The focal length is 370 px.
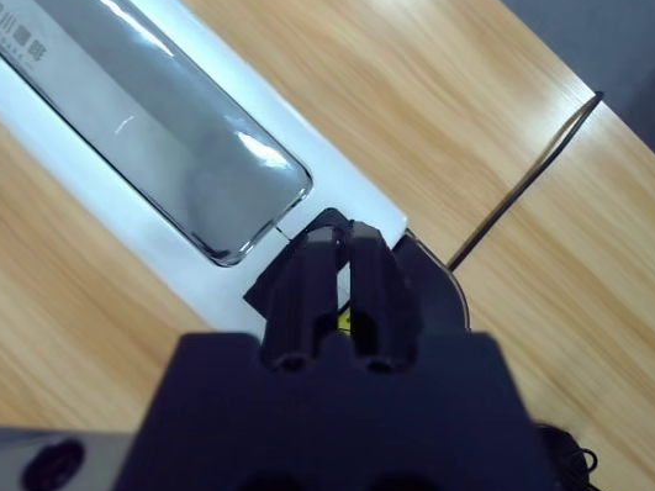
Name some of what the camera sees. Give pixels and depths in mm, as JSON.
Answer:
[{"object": "silver lever", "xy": [128, 107], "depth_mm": 136}, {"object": "white coffee machine", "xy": [79, 143], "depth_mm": 141}]

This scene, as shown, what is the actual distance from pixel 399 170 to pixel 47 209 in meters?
0.337

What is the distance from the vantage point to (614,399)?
36.7 cm

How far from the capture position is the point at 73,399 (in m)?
0.330

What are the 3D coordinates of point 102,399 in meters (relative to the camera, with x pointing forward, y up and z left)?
(0.332, -0.138, 0.202)

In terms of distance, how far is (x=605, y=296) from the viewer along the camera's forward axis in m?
0.376

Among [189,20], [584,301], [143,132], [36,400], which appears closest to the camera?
[143,132]

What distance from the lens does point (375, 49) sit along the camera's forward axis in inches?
15.16

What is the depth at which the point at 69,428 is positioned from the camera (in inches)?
12.88

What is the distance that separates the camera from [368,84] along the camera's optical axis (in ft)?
1.249

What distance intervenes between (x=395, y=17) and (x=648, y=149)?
0.316m

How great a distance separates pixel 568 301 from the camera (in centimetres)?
37.3

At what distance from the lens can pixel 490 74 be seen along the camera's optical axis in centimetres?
39.1

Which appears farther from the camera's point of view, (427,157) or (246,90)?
(427,157)

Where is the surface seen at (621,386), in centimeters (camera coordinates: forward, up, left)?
(36.8, -14.7, -30.5)

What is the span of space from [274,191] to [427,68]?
32.5 centimetres

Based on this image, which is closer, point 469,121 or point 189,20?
point 189,20

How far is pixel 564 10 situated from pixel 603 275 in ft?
4.351
